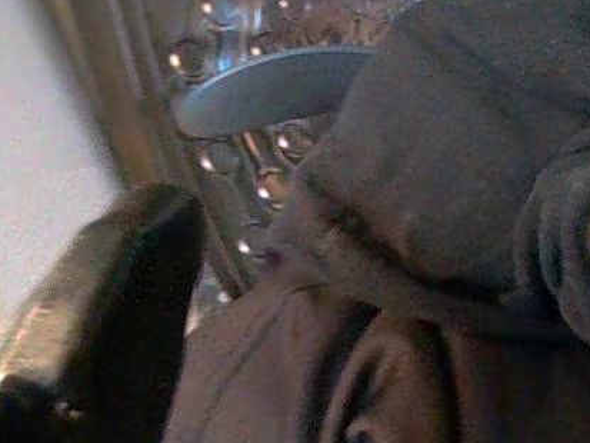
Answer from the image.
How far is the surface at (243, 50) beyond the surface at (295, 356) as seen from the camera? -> about 8.6 in
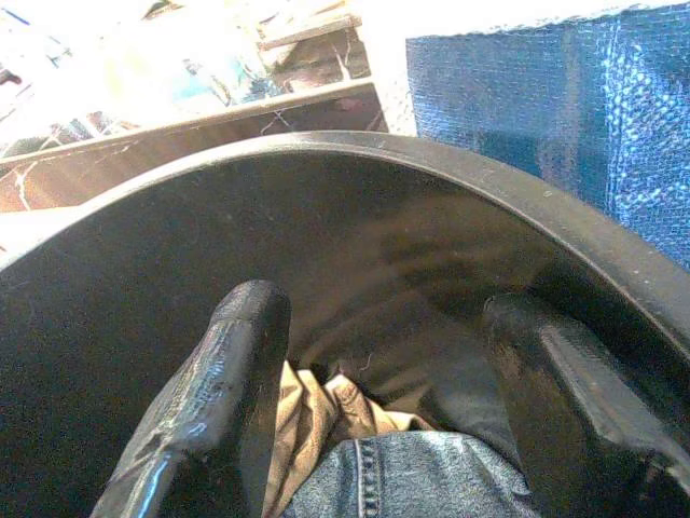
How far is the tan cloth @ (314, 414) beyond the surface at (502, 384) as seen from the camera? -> about 7.0 in
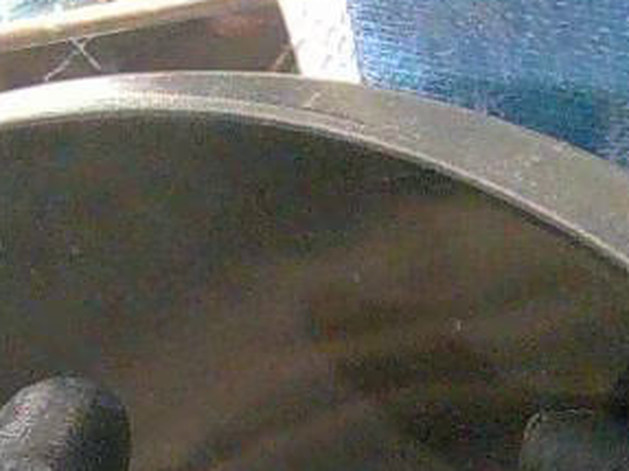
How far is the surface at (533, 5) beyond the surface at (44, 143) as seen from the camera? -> about 2.4 in
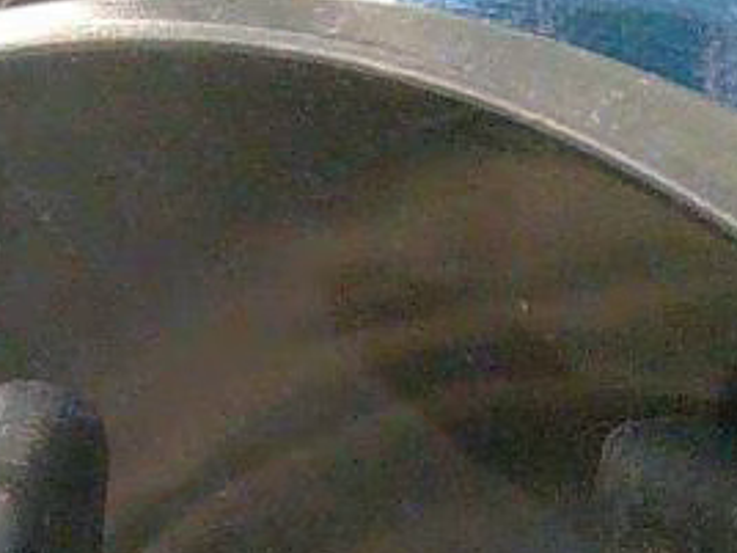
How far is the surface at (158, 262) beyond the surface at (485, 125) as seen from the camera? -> about 2.5 in
